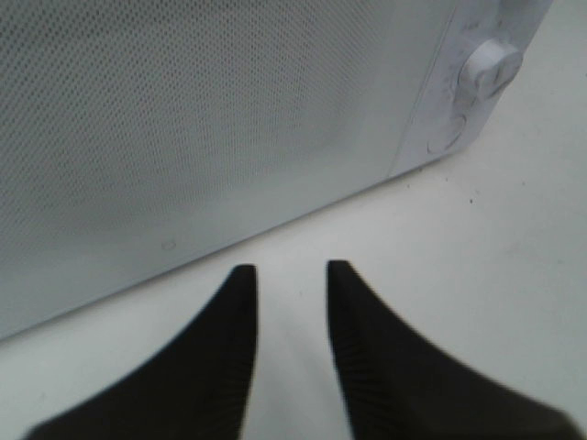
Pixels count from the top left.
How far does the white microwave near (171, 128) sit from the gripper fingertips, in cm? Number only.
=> 11.5
